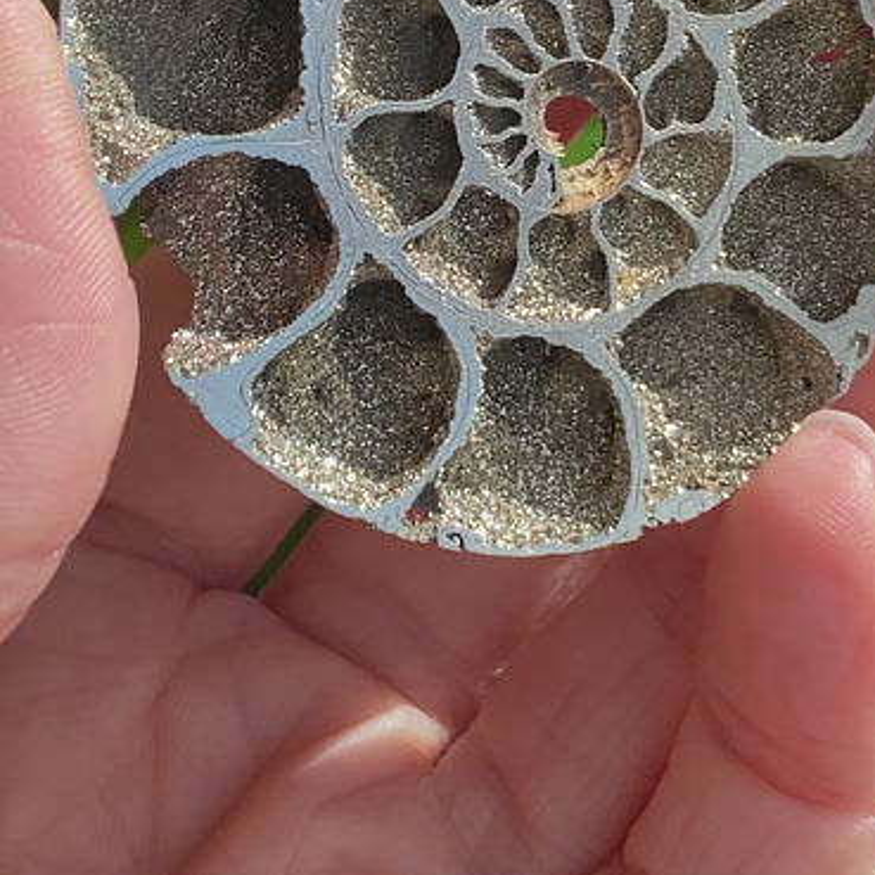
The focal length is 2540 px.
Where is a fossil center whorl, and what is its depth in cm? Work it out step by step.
Pixel: (615, 129)
Edges: (575, 58), (598, 202)
Span in pixels = √((598 - 575)² + (202 - 58)²) = 146 px
Real span ≈ 1.0 cm
Distance = focal length × real span / span in pixels = 2540 × 1.0 / 146 = 17.4 cm
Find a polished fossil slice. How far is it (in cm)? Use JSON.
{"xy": [477, 91], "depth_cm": 17.7}
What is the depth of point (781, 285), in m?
0.181
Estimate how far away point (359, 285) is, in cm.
18.0
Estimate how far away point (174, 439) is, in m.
0.202
